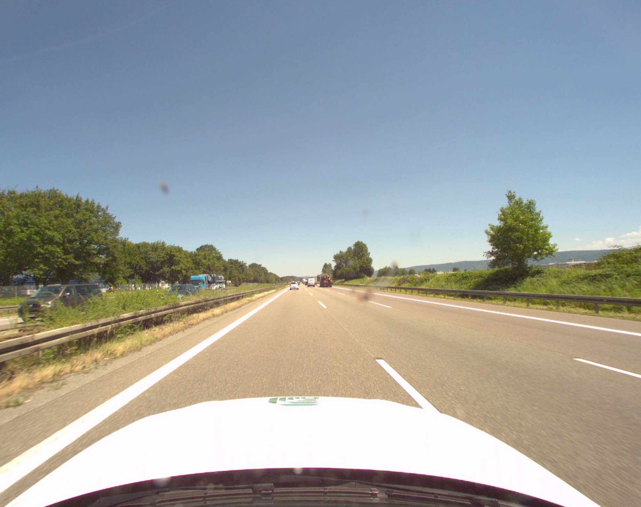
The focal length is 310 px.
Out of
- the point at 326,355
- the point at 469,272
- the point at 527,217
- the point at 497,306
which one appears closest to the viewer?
the point at 326,355

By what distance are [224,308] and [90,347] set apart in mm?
10637

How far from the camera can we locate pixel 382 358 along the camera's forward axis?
602cm

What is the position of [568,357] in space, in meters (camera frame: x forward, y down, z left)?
(6.33, 1.99, -4.69)

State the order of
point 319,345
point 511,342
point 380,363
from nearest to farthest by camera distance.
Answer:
point 380,363 → point 319,345 → point 511,342

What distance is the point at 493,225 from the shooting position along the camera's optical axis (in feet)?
91.8

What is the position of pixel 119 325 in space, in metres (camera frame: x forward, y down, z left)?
(7.41, 1.82, 5.22)

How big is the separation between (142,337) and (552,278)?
79.3 feet

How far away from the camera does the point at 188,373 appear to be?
484 centimetres

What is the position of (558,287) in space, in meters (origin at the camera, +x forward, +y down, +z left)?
(20.01, 2.11, -14.02)

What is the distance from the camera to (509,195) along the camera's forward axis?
27.9 metres

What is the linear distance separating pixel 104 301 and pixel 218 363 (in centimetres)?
382

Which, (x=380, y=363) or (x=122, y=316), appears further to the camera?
(x=122, y=316)

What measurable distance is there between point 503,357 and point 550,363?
27.7 inches

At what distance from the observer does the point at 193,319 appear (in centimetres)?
1176

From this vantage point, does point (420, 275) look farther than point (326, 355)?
Yes

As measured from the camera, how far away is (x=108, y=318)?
6881mm

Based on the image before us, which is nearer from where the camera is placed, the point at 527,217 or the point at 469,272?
the point at 527,217

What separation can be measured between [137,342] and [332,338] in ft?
16.3

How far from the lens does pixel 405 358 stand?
6053 millimetres

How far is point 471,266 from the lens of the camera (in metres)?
32.4

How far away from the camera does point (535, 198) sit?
86.5 ft

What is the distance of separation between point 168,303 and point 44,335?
6082 millimetres
